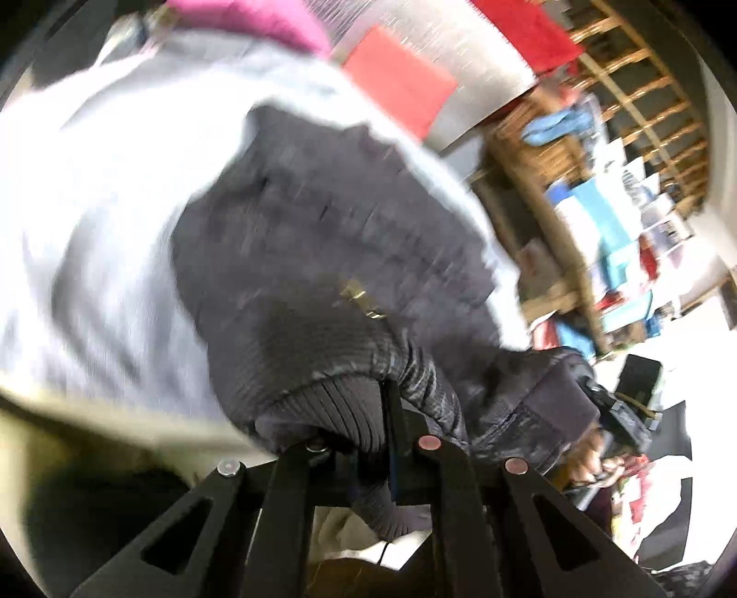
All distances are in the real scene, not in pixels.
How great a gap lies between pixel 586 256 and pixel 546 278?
0.309m

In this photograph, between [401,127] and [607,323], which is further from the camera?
[607,323]

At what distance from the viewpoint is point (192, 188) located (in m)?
0.239

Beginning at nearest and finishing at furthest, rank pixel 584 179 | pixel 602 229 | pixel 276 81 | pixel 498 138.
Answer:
pixel 276 81, pixel 602 229, pixel 584 179, pixel 498 138

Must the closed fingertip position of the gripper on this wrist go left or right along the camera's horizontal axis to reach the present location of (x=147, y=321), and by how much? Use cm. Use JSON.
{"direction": "left", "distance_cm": 18.3}

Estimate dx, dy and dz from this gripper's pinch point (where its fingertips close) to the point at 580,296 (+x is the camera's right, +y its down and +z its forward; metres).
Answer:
(0.753, -0.106, 0.660)

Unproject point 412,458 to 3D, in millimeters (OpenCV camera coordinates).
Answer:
(13, 42, 76)

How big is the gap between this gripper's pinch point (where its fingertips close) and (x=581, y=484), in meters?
0.408

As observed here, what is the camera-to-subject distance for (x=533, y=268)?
102.2 cm

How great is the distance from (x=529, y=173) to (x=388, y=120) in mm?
530

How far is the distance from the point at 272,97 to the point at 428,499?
612mm

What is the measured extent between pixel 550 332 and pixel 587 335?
0.356m

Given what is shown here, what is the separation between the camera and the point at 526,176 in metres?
0.801

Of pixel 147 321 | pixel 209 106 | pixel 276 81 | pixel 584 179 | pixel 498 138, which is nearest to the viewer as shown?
pixel 147 321

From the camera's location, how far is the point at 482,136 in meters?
1.059

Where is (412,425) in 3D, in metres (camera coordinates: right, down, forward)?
(0.015, 0.038, 0.091)

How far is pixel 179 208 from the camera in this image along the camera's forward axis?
0.224 m

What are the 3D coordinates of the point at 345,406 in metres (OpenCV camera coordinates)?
(-0.008, 0.031, 0.094)

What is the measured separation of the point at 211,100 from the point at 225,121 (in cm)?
7.0

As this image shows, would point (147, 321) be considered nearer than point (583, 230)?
Yes

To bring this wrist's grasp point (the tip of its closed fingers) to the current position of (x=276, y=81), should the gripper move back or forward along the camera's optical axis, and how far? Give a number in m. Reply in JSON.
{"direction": "forward", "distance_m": 0.306}

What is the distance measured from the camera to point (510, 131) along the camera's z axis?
0.786m

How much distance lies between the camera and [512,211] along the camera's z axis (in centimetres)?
117.1

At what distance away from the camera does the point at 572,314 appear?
121.5cm

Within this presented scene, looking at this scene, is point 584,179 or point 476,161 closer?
point 584,179

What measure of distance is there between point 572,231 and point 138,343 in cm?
99.7

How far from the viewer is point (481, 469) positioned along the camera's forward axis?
0.070 m
